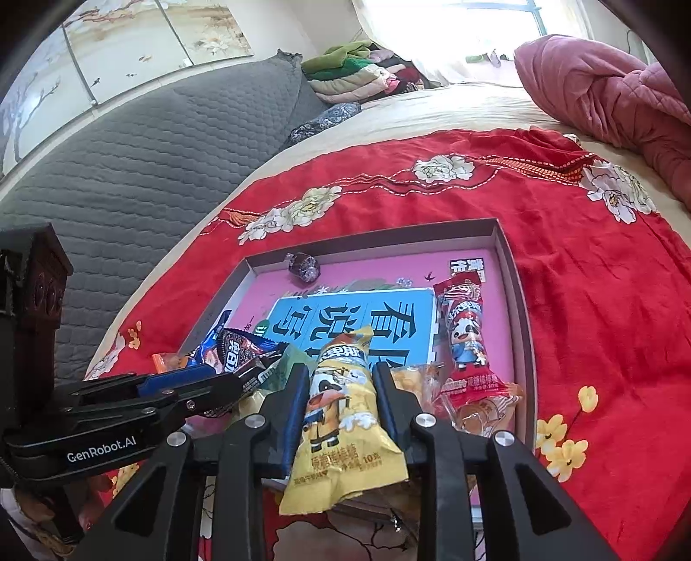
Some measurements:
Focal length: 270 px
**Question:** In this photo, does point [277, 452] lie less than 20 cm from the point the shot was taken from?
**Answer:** Yes

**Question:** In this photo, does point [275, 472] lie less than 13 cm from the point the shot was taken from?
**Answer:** Yes

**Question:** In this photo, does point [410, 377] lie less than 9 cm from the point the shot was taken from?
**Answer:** No

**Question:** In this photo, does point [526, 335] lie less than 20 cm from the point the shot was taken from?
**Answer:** Yes

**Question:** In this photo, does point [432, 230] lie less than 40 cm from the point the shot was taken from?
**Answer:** Yes

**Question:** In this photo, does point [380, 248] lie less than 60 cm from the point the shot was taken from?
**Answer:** Yes

